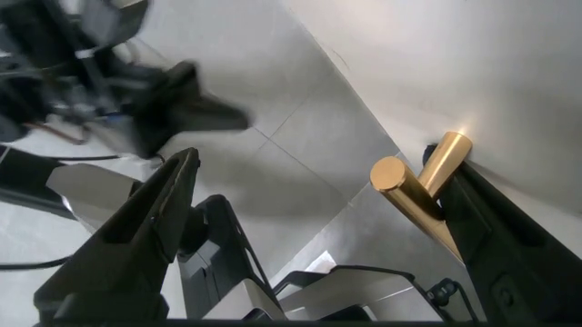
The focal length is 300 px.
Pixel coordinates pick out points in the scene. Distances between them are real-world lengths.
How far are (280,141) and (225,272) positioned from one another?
0.358 m

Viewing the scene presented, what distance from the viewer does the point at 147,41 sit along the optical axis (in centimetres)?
50.6

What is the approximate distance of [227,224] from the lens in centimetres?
50.4

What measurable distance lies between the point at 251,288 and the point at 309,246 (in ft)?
2.024

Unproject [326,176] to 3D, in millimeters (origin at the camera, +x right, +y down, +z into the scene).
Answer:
(108, 42, 846)

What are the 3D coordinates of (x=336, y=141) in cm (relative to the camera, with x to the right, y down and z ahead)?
(12.3, -5.4, 77.8)

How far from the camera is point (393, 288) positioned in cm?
52.4

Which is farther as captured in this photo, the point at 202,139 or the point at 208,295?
the point at 202,139

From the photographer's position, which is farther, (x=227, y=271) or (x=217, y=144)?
(x=217, y=144)

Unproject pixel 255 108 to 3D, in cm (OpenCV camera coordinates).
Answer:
(-7.4, -11.7, 64.8)

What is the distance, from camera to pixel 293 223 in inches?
36.08

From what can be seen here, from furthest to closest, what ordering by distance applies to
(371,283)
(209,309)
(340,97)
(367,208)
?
1. (367,208)
2. (340,97)
3. (371,283)
4. (209,309)

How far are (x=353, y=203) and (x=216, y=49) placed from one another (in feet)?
2.062

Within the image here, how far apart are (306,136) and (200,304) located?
1.446 ft

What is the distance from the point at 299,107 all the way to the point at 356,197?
40.3 cm

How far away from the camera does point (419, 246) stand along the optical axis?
0.764 meters

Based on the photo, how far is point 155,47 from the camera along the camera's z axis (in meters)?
0.515

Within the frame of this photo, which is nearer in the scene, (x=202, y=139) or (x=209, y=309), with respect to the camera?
(x=209, y=309)

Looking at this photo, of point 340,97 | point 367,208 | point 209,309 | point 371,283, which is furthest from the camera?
point 367,208

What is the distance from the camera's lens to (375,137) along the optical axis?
816 mm

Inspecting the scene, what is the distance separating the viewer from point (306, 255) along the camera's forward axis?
3.271 feet

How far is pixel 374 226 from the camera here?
876 mm
